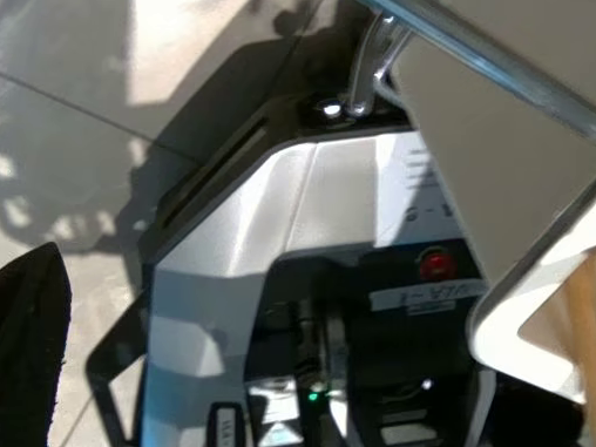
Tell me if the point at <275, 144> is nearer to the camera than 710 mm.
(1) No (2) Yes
(2)
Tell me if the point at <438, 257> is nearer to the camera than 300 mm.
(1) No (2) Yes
(1)
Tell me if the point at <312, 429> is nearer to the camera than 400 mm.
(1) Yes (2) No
(2)
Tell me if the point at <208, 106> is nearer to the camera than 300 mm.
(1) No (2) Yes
(1)
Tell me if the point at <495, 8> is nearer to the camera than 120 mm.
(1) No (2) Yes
(1)
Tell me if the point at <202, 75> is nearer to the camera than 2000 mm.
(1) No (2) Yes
(2)
